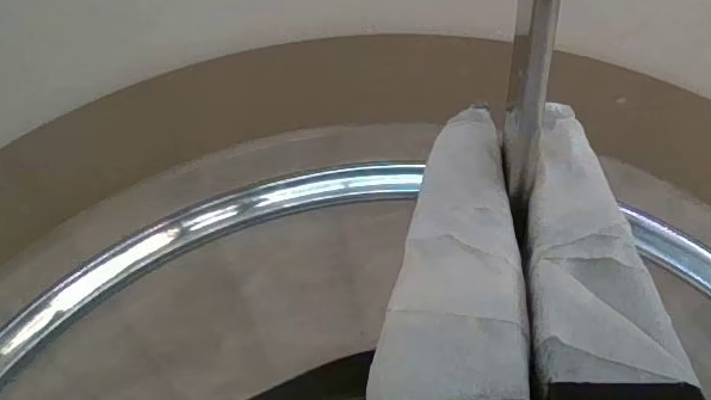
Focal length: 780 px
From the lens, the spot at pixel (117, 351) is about 6.4 in away.
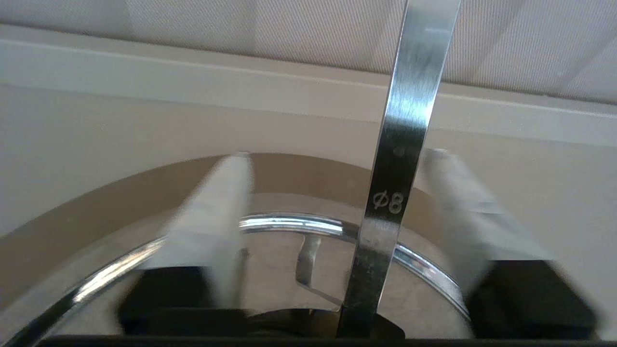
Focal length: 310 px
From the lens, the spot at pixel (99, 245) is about 5.3 in away.
